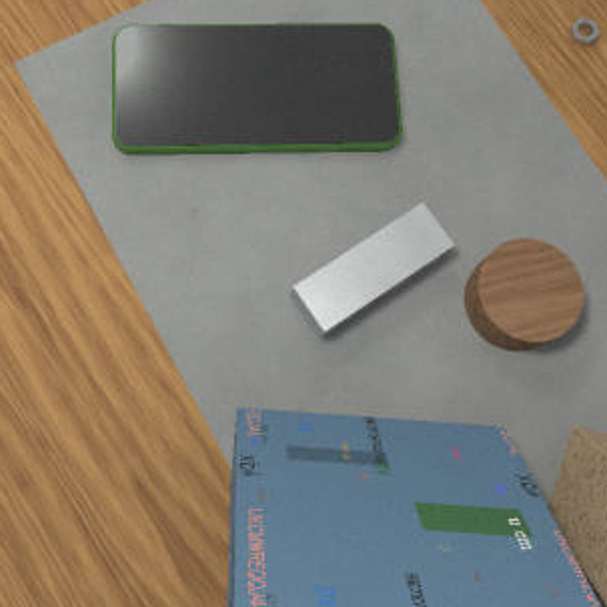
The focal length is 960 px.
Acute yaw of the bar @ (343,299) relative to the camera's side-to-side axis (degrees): 35
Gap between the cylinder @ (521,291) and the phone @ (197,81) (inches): 3
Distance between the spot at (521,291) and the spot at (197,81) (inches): 7
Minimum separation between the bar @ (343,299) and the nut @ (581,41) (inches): 5
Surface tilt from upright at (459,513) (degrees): 34
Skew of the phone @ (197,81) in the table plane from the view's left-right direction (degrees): 3
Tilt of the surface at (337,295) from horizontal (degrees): 0
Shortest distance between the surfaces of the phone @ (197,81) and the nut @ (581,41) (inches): 4
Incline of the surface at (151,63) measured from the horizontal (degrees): 0
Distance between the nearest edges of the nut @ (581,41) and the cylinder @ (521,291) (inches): 5
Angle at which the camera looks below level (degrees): 76
